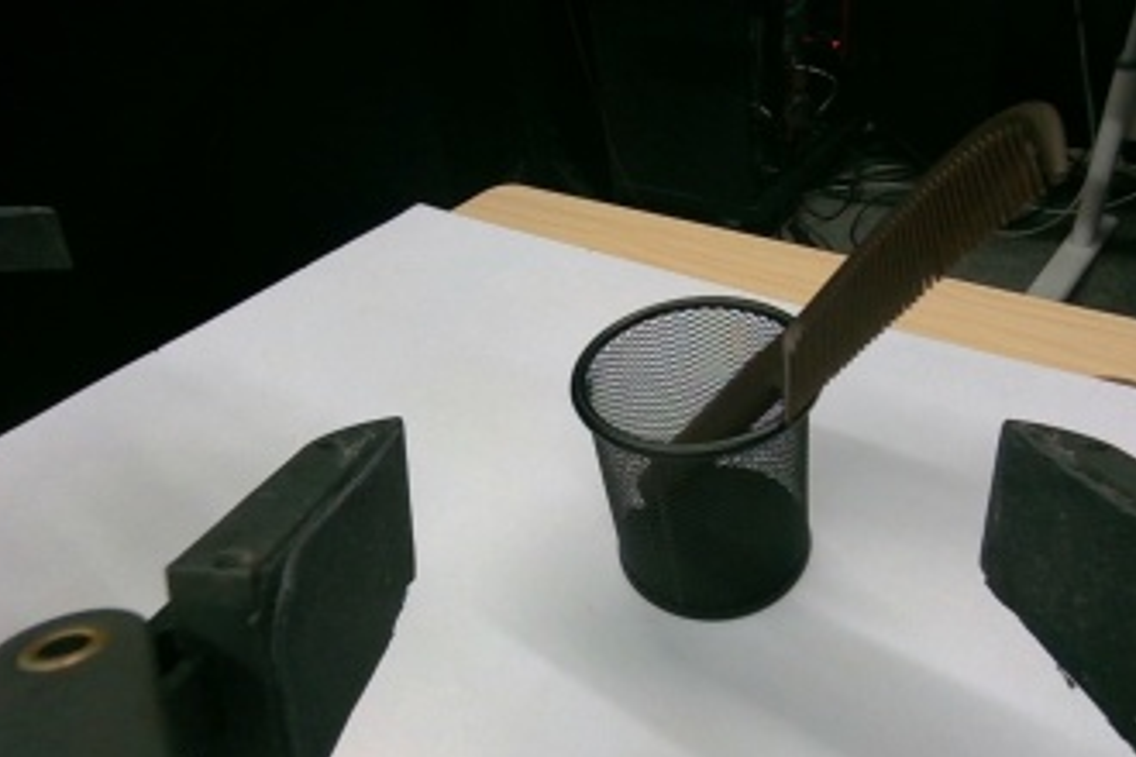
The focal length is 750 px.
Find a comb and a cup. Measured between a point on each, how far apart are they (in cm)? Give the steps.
Comb: at (1006, 163), depth ≈ 18.3 cm
Cup: at (707, 500), depth ≈ 25.7 cm
Difference in the image plane ≈ 11.3 cm
Depth difference = 25.7 − 18.3 = 7.4 cm
Total distance = √(difference in the image plane² + depth difference²) = √(11.3² + 7.4²) = 13.5 cm
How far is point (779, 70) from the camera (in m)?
1.718
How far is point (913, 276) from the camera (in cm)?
20.0
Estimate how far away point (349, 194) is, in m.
1.425
